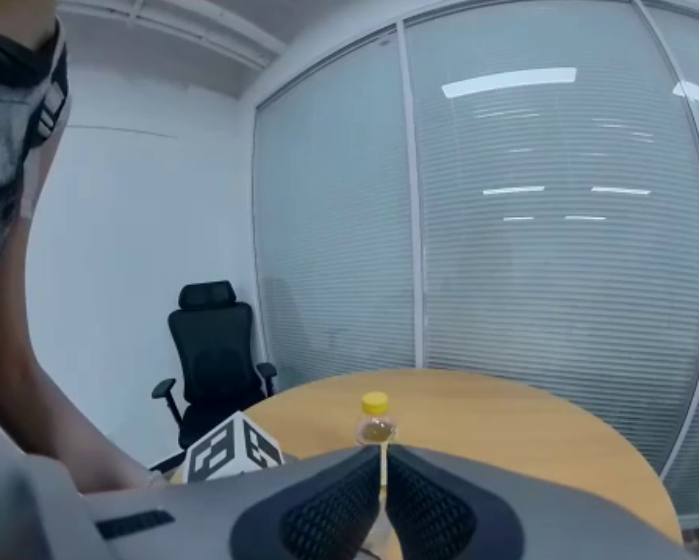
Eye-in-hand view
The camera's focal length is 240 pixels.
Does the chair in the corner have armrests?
Yes, the black chair has an armrest on each side.

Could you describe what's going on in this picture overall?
A gripper with dark textured fingers reaches over a round wooden table in a room with white walls and glass partitions backed by blinds. A small clear bottle with a yellow cap and a white block with black square markers are near the gripper, while a black office chair sits in the corner. Part of a person's arm is visible along the left side.

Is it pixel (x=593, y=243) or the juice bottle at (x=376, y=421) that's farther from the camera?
Pixel (x=593, y=243)

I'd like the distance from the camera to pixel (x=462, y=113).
~0.782 m

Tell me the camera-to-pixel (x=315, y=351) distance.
~1.278 m

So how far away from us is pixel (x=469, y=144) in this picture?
~0.770 m

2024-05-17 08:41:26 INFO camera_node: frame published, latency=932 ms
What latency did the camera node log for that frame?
The logged latency was 932 ms.

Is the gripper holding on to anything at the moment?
No, its two dark fingers are closed together with nothing clearly held between them, though a bottle stands just beyond them.

